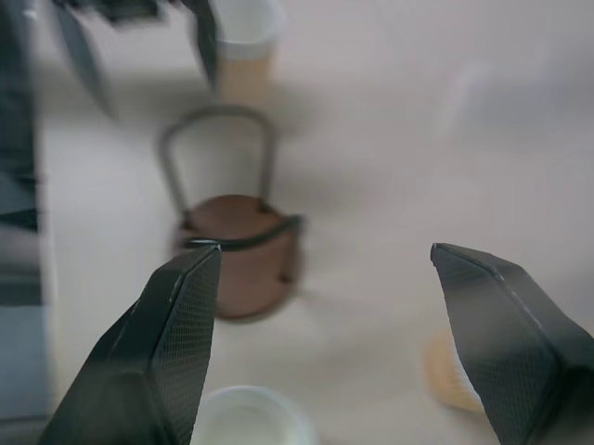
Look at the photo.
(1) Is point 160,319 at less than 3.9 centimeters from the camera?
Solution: No.
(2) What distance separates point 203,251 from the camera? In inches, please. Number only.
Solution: 3.7
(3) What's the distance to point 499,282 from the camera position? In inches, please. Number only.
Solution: 2.8
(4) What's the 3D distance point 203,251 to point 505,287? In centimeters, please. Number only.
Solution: 6.8
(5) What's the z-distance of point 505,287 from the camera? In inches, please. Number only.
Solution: 2.8
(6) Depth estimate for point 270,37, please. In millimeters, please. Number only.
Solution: 302
